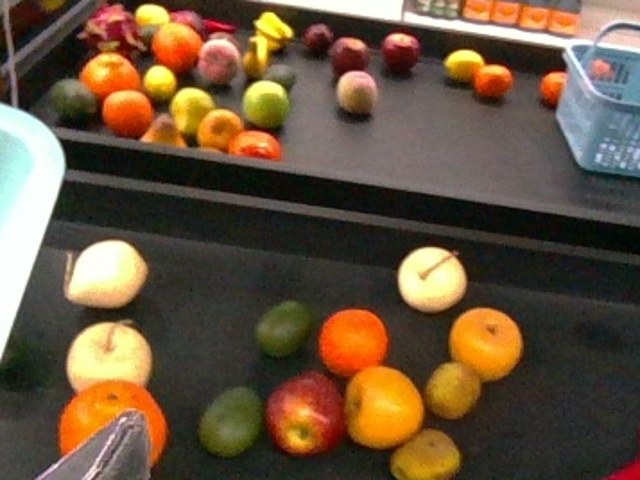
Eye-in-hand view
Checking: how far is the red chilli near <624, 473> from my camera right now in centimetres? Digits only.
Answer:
71.8
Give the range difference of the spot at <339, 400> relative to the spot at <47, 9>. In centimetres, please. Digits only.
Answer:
-75.5
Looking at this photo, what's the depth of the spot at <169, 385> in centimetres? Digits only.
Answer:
78.9
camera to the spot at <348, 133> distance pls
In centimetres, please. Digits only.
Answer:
136.0
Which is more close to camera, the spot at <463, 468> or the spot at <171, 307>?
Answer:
spot at <463, 468>
